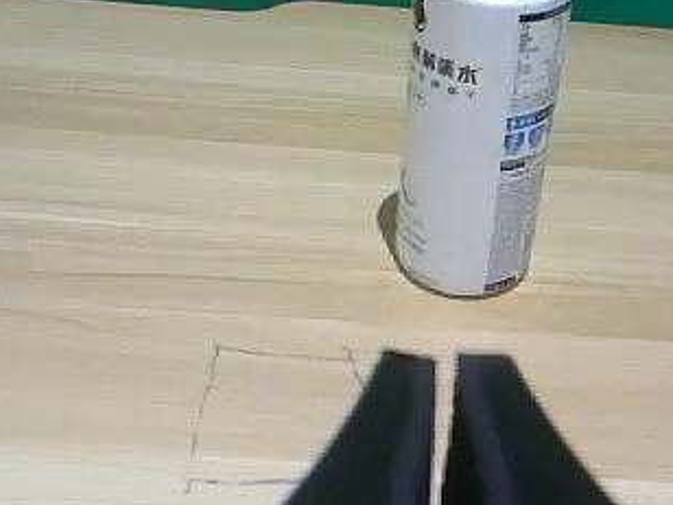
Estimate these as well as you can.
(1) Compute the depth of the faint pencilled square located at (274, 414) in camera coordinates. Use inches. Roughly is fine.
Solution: It's roughly 17 inches from the lens.
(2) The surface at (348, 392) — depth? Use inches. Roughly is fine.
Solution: It's 18 inches away.
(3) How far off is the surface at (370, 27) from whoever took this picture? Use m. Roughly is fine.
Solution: The surface at (370, 27) sits about 0.72 meters away.
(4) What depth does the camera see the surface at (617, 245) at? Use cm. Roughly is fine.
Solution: 53 centimeters from the camera.
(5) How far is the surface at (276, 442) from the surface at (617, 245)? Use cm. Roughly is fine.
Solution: It comes to 21 centimeters.
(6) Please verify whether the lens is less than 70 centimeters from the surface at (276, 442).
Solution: Yes.
